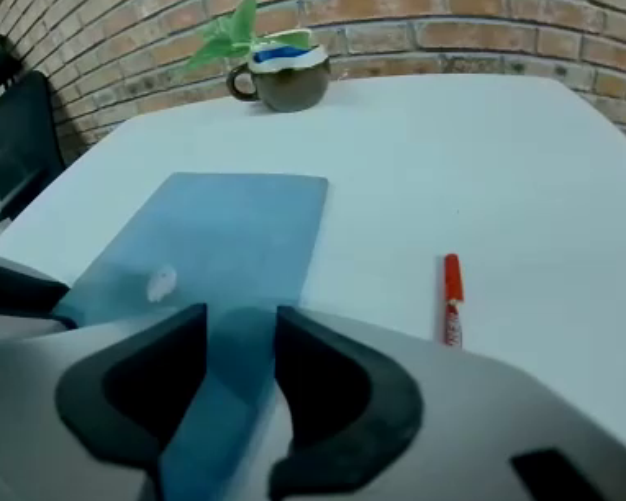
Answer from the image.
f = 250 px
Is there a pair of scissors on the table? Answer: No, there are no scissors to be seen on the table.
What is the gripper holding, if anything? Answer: Nothing
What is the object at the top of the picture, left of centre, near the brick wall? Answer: It is a dark, rounded mug-like pot with a handle and green leaves coming out of it.
Point (94,185) vs the red pen at (449,302): is the first one nearer the camera? Answer: no
How much farther than point (448,290) is point (38,218) from the camera? Answer: 0.074 m
